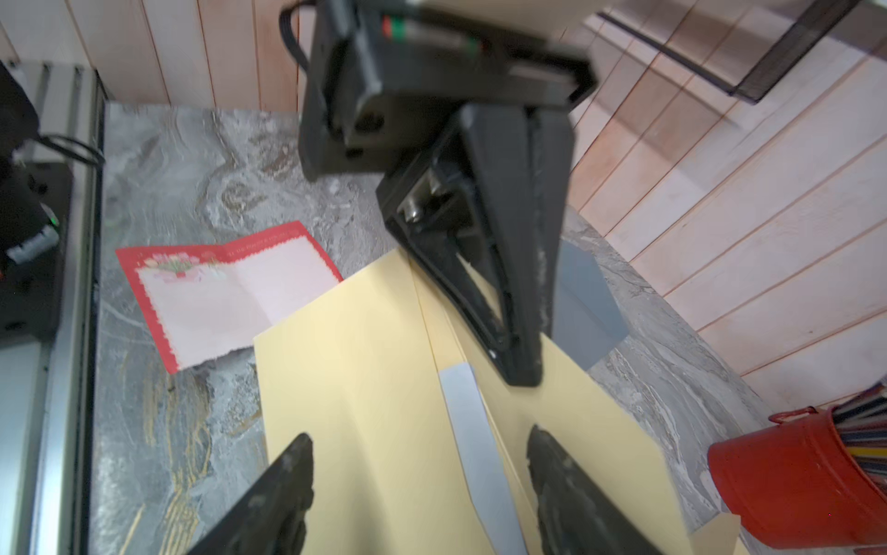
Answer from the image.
Is it true that the letter paper located at x=215, y=297 is anywhere but the left half of the image?
A) yes B) no
Answer:
B)
Suppose two grippers wait at opposite side edges of the image. Which one, right or left, has the longer reach to the letter paper located at x=215, y=297?
A) right B) left
Answer:
A)
